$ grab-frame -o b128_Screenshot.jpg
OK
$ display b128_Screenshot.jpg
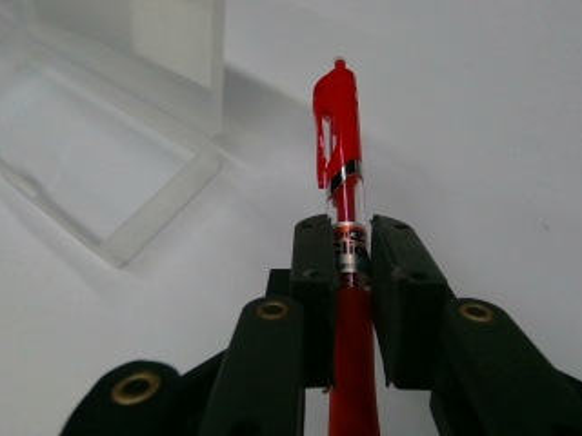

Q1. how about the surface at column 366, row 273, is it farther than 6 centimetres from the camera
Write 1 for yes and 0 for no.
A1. 1

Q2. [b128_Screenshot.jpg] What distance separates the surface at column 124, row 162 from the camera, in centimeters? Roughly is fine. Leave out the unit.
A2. 21

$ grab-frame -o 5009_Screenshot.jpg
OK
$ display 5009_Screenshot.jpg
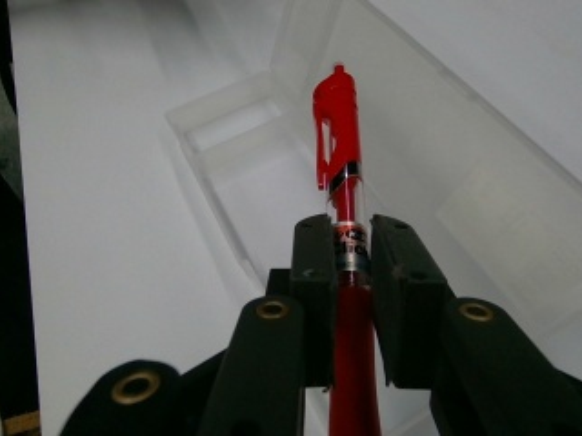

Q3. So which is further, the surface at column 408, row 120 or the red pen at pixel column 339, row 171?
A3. surface at column 408, row 120

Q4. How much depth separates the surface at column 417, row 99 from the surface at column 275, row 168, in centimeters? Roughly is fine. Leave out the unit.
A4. 7

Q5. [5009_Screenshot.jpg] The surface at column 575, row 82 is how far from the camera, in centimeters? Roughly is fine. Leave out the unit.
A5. 25

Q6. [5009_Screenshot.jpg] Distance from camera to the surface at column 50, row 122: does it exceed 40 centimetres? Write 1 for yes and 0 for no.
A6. 0

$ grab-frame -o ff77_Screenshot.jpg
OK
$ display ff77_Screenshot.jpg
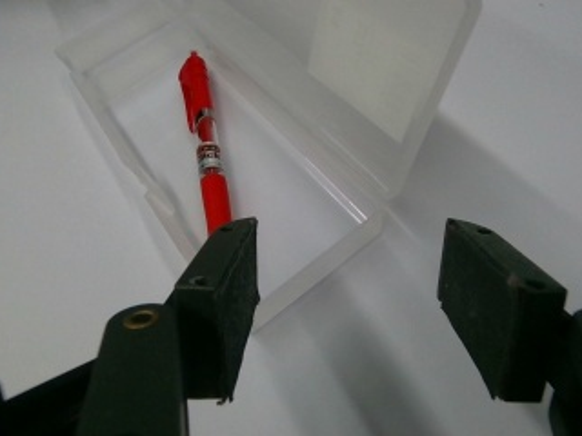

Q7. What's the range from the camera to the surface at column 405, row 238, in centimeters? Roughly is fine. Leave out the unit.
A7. 16

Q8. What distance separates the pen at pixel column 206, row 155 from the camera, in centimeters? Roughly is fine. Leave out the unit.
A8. 18

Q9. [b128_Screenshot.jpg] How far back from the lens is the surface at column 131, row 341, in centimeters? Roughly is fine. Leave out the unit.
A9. 16

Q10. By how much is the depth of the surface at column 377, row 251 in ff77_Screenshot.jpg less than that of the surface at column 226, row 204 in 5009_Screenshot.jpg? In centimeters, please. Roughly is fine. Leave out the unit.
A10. 7

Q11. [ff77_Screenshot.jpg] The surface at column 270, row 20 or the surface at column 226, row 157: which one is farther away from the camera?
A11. surface at column 270, row 20

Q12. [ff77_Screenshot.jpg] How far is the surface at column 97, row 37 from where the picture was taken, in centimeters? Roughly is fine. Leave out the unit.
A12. 26

